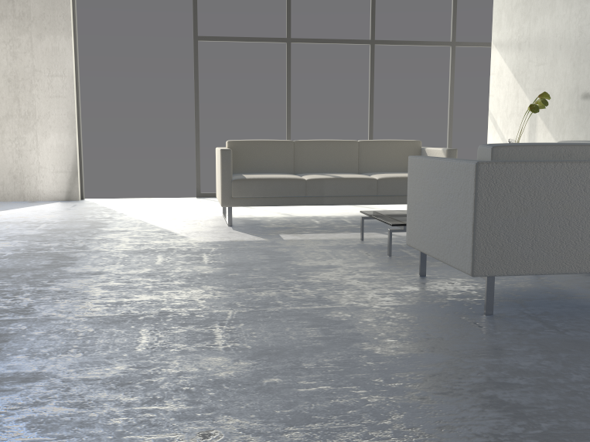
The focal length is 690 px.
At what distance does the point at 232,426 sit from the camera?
162 centimetres

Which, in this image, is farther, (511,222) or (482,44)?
(482,44)

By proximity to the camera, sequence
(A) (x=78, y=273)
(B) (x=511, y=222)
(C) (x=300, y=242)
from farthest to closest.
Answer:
(C) (x=300, y=242) → (A) (x=78, y=273) → (B) (x=511, y=222)

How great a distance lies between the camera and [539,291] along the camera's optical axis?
3.07 metres

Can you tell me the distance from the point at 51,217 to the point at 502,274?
170 inches

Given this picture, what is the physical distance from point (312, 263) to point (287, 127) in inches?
167

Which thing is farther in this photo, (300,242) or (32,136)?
(32,136)

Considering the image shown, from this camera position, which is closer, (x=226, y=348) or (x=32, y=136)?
(x=226, y=348)

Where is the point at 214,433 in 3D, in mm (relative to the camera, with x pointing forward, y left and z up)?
(1582, 187, -496)

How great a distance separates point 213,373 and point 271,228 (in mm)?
3203

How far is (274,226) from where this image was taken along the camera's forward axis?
530cm

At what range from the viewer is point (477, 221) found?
258 cm

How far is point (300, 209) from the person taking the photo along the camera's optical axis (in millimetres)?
6487

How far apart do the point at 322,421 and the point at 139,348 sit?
0.81m

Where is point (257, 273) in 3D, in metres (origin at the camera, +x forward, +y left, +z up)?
(3.45, 0.19, -0.27)

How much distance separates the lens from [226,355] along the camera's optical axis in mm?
2159

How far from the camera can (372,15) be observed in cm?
778

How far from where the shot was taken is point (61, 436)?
1.57m

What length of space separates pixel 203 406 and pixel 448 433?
0.61m

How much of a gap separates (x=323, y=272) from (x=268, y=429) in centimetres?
191

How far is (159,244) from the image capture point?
4378 millimetres

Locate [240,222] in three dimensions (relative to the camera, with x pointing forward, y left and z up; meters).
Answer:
(5.54, 0.44, -0.01)

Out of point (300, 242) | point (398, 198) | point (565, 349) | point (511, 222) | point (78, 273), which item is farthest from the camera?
point (398, 198)
